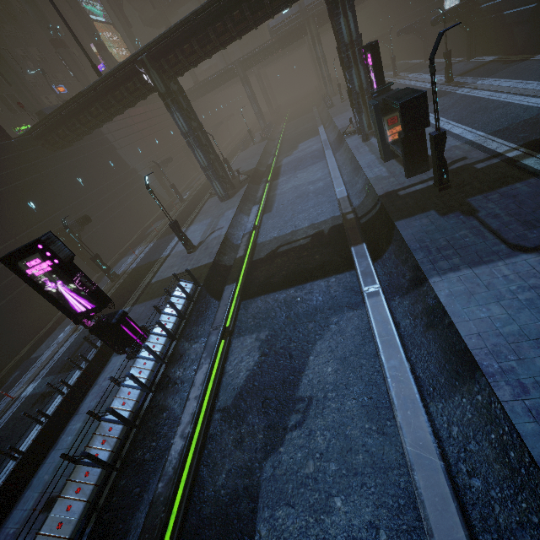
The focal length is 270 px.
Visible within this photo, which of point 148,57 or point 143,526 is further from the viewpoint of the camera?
point 148,57

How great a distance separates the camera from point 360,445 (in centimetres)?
685

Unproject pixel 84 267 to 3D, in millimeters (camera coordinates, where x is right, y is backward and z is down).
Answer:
(-16923, -24672, -270)

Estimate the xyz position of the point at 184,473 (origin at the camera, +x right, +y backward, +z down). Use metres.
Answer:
(-2.53, -7.96, 6.01)

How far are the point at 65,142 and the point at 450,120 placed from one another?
3053 centimetres

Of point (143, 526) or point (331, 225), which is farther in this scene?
point (331, 225)

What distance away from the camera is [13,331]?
61.1 ft

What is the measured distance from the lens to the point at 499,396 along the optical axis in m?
5.52

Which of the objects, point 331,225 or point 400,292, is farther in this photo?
point 331,225

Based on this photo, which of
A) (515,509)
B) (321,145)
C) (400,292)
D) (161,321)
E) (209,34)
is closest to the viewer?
(515,509)

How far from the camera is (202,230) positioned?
867 inches

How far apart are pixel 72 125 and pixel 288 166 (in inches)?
788

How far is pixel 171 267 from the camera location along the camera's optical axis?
18.6 metres

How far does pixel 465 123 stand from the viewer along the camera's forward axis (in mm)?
16344

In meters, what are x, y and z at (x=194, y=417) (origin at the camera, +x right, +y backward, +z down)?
(-2.45, -8.75, 4.77)

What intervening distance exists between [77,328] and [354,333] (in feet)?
57.5

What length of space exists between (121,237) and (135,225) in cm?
290

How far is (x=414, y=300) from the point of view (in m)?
9.02

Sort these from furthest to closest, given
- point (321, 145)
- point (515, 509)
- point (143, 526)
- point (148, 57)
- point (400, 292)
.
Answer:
point (321, 145) → point (148, 57) → point (400, 292) → point (143, 526) → point (515, 509)

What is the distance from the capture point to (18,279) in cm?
1955

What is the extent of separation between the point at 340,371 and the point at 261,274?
25.0 feet

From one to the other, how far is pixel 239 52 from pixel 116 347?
77.4 metres

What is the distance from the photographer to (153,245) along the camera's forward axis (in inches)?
980
